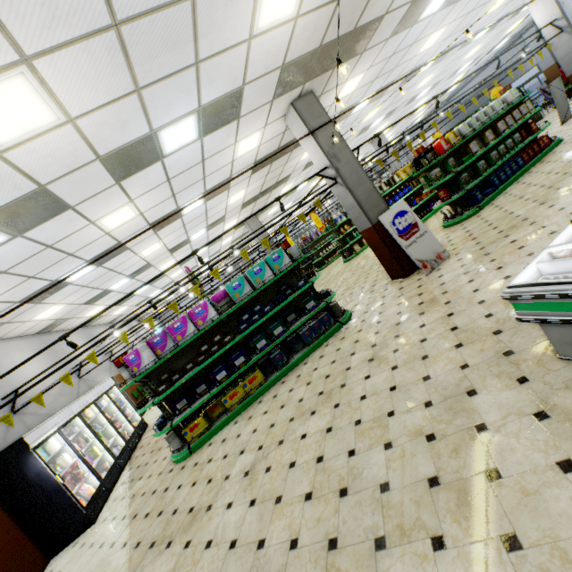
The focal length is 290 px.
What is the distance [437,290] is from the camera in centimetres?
541

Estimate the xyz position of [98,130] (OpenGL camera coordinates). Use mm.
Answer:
(-2523, 2089, -3854)

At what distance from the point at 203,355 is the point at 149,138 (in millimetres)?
4133

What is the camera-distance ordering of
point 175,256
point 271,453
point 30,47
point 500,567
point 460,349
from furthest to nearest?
point 175,256 → point 271,453 → point 460,349 → point 30,47 → point 500,567

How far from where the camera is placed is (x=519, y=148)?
28.6ft

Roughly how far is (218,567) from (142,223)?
23.1 ft

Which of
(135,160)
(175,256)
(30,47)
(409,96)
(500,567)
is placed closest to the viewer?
(500,567)

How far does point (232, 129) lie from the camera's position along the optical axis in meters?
6.05

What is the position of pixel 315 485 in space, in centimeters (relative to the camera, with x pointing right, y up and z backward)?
(32, -214, -306)

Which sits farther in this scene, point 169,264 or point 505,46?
point 505,46

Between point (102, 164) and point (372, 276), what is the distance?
301 inches

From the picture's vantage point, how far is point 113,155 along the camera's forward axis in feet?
14.6

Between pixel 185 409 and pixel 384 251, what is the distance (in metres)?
5.91

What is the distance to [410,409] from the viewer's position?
317 cm

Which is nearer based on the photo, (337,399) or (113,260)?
(337,399)

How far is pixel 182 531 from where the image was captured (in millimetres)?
3812

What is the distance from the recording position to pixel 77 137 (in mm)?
3723

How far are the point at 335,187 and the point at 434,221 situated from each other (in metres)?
5.60

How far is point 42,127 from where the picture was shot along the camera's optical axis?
3.29 metres

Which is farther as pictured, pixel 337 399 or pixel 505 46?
pixel 505 46

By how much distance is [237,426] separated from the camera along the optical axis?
5645 millimetres

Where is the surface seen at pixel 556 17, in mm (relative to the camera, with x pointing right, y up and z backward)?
(8929, 8870, -9445)

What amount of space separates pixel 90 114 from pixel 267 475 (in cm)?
509
